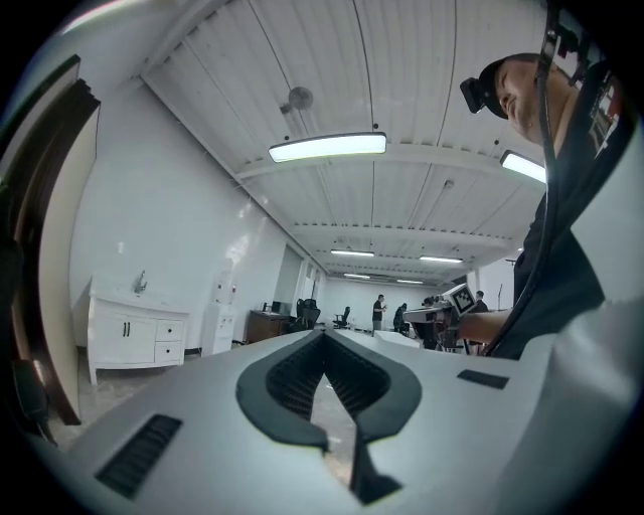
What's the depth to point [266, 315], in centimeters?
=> roughly 258.5 cm
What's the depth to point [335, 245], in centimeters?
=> roughly 452.4 cm
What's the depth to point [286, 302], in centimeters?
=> roughly 459.8 cm
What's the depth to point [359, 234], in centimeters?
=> roughly 341.2 cm
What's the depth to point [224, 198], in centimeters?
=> roughly 208.9 cm
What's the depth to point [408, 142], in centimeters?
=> roughly 133.9 cm
